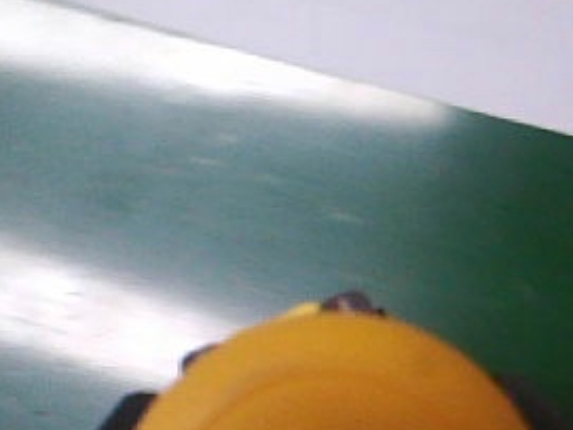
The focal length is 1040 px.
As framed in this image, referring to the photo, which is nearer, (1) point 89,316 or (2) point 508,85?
(1) point 89,316

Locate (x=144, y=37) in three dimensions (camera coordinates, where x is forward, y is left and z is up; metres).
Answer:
(0.239, 0.033, 0.041)

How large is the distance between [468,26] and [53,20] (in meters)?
0.13

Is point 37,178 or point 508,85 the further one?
point 508,85

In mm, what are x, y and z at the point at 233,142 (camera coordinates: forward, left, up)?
(234, 12, 16)

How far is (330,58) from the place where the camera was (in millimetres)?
308

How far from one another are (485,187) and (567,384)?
4.6cm

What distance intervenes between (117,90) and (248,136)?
0.03 meters

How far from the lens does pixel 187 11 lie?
12.33 inches

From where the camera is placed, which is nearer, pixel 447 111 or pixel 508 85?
pixel 447 111

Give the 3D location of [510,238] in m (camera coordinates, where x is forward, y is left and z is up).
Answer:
(0.227, -0.049, -0.005)

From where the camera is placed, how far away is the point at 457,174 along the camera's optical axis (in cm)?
23.0

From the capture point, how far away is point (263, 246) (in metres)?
0.23

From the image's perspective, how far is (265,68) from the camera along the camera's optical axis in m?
0.24

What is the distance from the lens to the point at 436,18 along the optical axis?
30.9 cm

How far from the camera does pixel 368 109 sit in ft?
0.77

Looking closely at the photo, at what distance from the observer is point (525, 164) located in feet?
0.75

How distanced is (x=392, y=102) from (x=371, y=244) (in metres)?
0.03

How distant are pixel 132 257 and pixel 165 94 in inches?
1.49

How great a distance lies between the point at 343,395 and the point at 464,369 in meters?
0.01

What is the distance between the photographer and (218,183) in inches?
9.19
